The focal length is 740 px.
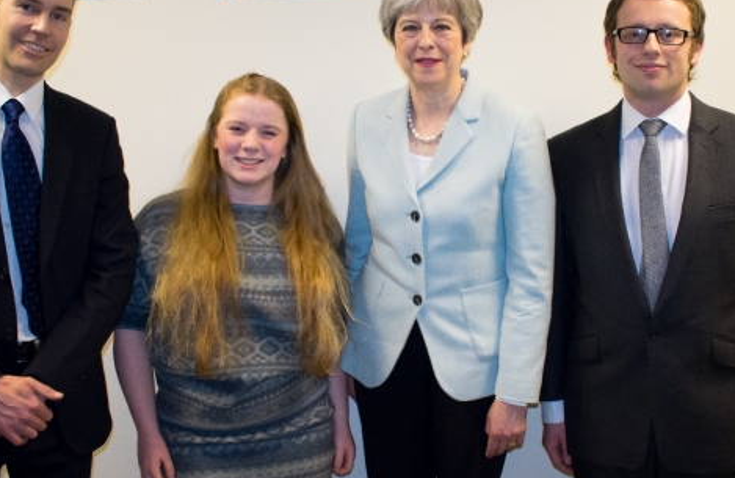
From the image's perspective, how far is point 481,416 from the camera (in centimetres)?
169

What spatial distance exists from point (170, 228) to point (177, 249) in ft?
0.28

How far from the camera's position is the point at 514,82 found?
219 cm

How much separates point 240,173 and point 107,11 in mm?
926

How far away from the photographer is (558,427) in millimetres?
1786

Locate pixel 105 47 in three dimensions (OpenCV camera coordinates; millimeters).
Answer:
(-785, -578, 2267)

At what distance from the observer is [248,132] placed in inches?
66.1

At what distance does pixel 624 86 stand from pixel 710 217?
1.22 feet

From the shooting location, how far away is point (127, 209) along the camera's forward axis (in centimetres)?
174

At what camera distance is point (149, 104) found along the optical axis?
2273 millimetres

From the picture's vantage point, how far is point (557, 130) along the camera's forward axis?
220 centimetres

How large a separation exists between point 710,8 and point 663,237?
36.1 inches

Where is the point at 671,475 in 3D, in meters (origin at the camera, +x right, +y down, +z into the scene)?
(0.69, 0.54, 1.63)

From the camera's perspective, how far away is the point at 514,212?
1.65m

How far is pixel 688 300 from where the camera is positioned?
1581 millimetres

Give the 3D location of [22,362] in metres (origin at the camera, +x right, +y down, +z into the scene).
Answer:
(-0.72, 0.26, 1.61)

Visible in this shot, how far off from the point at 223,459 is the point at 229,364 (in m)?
0.22

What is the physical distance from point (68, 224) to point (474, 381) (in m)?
0.95
